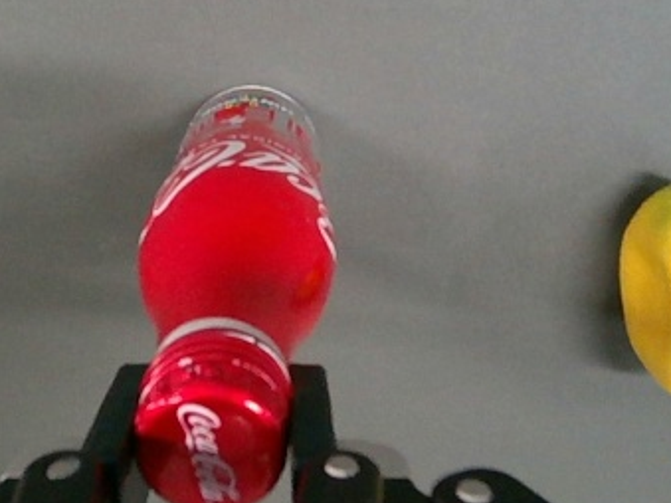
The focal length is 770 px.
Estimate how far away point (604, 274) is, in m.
0.311
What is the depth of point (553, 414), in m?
0.330
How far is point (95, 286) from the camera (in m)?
0.316
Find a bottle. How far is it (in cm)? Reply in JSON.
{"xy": [238, 254], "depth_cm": 16.1}
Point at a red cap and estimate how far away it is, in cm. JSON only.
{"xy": [212, 414], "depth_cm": 11.8}
